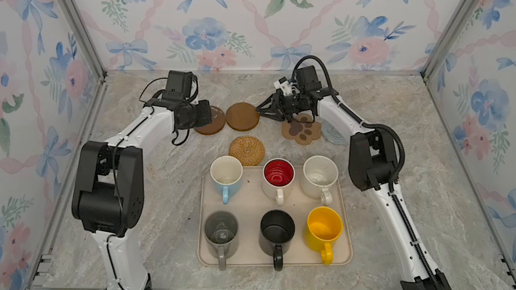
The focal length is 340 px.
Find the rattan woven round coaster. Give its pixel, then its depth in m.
(249, 150), 1.022 m
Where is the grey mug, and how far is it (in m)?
(221, 230), 0.842 m
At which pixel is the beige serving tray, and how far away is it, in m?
(250, 201), 0.930 m
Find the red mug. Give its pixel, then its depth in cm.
(278, 174), 94.6 cm
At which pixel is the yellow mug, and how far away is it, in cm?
(324, 224), 85.9 cm
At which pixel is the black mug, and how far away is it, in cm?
(276, 233), 86.6 cm
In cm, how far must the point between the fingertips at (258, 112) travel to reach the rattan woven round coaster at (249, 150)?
14.7
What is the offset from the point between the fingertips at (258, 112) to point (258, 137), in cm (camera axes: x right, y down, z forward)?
-0.1, 7.9, -5.2
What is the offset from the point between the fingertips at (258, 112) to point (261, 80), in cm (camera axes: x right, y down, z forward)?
1.7, -10.9, 10.1
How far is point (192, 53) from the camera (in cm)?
120.3
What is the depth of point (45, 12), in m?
0.942
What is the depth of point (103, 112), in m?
1.134
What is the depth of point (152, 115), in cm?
66.9
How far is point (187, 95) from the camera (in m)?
0.807
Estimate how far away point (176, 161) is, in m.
1.005
